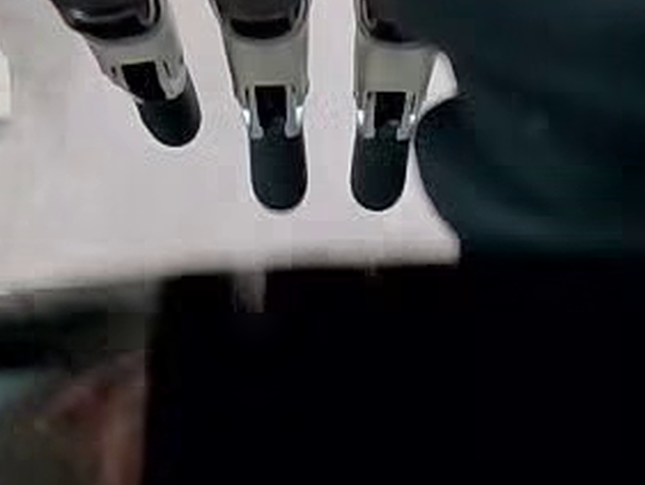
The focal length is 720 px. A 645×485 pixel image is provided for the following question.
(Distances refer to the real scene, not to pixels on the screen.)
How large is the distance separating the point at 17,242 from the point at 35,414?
0.830 m

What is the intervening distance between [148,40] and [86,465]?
92 mm

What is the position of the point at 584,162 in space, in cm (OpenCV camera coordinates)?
(2.2, -0.7, 6.2)

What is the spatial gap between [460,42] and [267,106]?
121mm

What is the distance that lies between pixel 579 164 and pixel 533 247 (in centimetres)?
1.2

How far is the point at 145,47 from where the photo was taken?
147 mm

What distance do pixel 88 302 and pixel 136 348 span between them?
30 millimetres

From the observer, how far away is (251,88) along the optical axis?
17.4 centimetres

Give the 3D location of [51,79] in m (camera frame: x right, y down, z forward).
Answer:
(-0.285, -0.169, 0.790)

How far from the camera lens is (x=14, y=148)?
808 mm

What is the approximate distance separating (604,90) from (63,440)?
0.065 metres

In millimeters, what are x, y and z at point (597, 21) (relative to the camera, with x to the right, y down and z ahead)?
(20, -15, 52)

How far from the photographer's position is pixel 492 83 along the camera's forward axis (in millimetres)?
62

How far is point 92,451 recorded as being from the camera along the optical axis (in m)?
0.079

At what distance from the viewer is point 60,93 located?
0.799 meters

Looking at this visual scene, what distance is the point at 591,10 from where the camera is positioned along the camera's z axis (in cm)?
5.2

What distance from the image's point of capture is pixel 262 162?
0.632 feet

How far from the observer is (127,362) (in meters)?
0.119
